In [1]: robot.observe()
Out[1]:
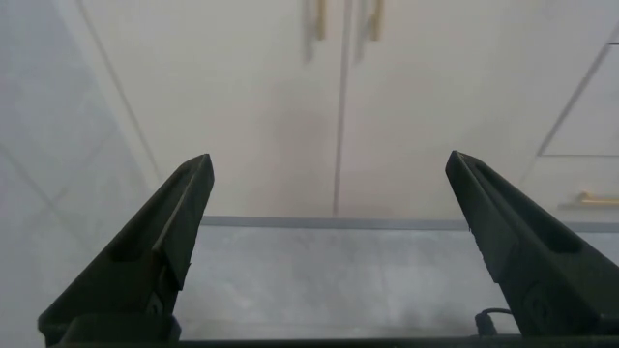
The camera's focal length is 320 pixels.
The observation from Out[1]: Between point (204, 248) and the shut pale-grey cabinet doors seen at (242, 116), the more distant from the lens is point (204, 248).
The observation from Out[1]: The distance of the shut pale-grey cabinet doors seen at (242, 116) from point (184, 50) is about 5.6 inches.
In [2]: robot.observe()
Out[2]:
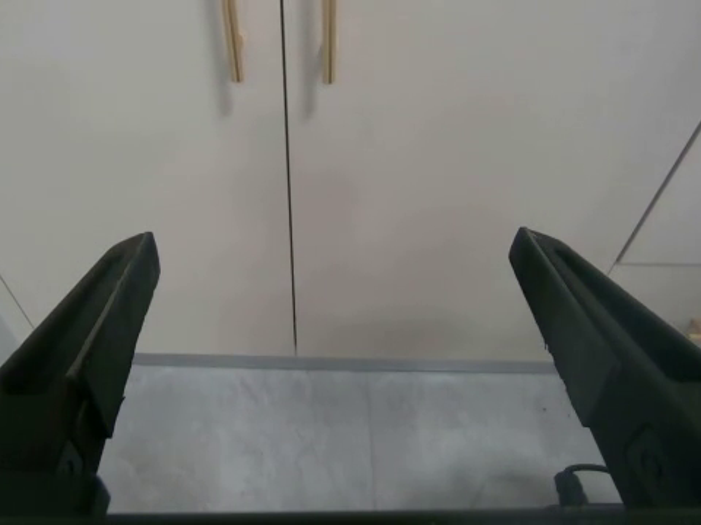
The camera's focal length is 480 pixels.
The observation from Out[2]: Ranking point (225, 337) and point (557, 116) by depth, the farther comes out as point (225, 337).
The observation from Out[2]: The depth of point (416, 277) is 23.9 inches.
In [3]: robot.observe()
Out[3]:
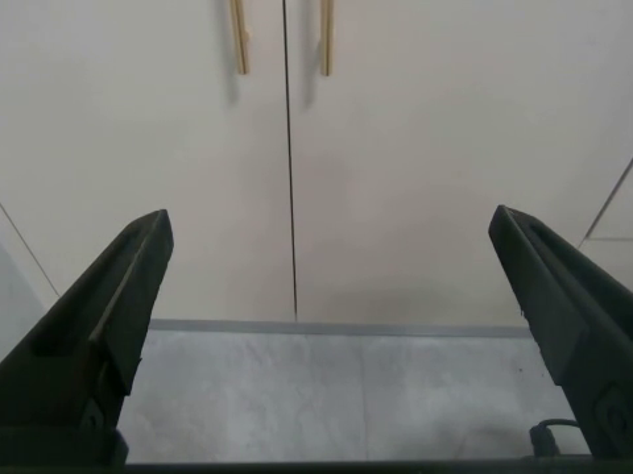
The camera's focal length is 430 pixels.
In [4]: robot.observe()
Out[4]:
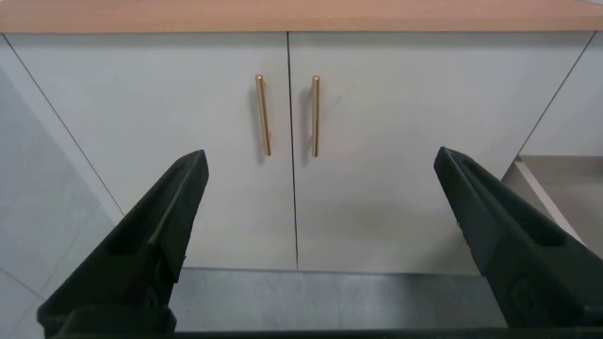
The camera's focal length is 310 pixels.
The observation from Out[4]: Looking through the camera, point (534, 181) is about 21.6 inches away.
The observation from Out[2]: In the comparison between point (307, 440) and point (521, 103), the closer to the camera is point (521, 103).
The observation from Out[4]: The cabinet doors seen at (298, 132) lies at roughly 20.1 inches from the camera.
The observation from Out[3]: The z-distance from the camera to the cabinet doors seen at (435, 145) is 19.1 inches.
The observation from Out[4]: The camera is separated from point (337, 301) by 34.8 inches.
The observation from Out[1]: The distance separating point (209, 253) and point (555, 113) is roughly 31.9 inches.
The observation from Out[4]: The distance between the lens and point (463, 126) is 19.2 inches.
